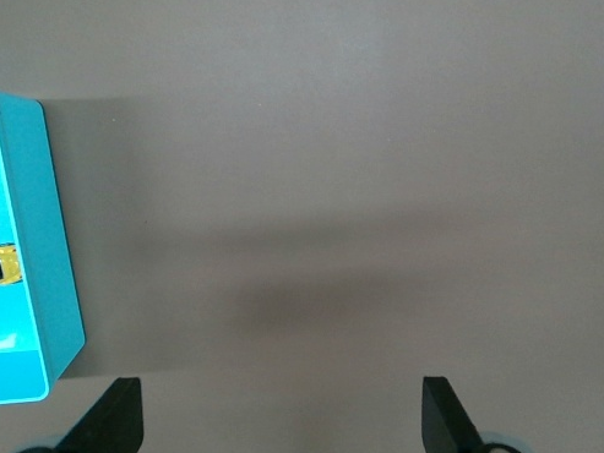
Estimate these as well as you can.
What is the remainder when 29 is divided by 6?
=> The remainder is 5.
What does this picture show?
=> A plain grey surface is seen from above, with part of a bright blue bin holding a yellow item at the left edge and two black gripper fingers at the bottom.
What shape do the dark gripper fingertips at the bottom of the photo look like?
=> Pointed wedges
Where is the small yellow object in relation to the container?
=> The yellow object is inside the blue container.
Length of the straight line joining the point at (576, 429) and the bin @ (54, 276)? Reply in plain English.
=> That's roughly 668 mm.
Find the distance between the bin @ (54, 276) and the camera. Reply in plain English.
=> I'd say 531 mm.
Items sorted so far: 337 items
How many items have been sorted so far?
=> So far, 337 items have been sorted.
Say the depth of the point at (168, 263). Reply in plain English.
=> About 575 mm from the camera.
